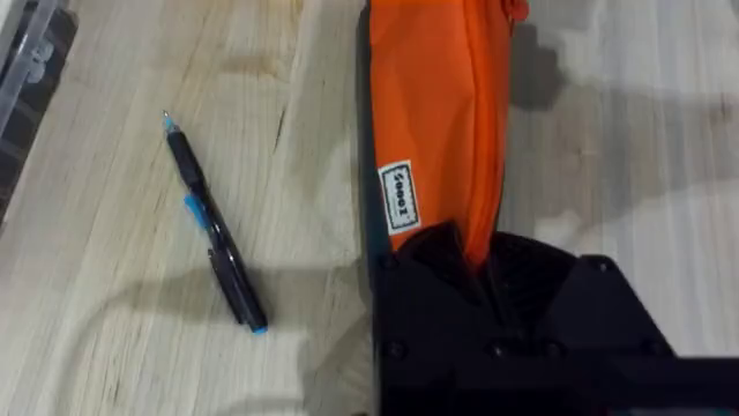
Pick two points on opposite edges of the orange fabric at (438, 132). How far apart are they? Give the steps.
Real size ≈ 6.7 cm
Endpoints: (374, 132), (505, 132)
Size in pixels = 505 - 374 = 131 px
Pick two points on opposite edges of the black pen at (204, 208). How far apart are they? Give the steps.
Real size ≈ 14.8 cm
Endpoints: (165, 111), (256, 333)
Size in pixels = sqrt((256 - 165)^2 + (333 - 111)^2) = 240 px
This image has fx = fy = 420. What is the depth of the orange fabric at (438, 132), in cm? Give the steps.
Distance = focal length * real size / size in pixels = 420 * 6.7 / 131 = 21.5 cm
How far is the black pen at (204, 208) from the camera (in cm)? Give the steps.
Distance = focal length * real size / size in pixels = 420 * 14.8 / 240 = 25.9 cm
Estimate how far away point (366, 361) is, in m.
0.242
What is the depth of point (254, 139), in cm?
26.7
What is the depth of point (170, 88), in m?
0.267
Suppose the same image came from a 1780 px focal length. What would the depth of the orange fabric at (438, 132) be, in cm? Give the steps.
Distance = focal length * real size / size in pixels = 1780 * 6.7 / 131 = 91.0 cm
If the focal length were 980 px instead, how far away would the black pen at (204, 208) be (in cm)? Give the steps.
Distance = focal length * real size / size in pixels = 980 * 14.8 / 240 = 60.4 cm
